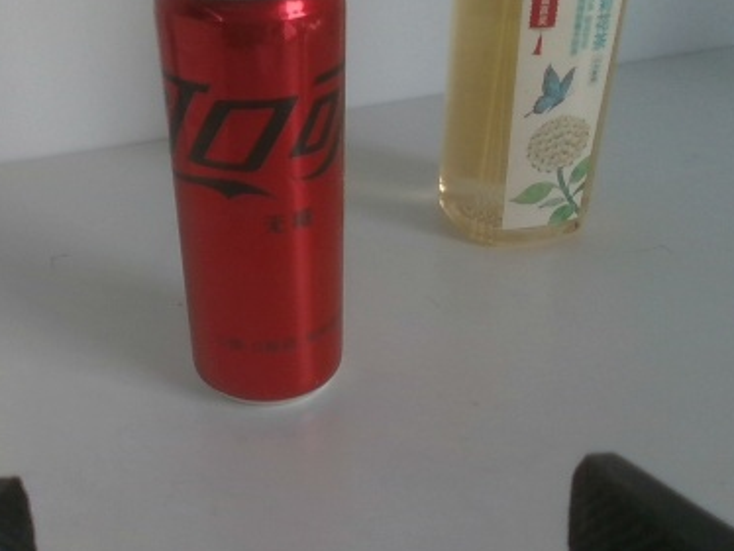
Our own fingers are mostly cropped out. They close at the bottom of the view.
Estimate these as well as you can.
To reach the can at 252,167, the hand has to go left.
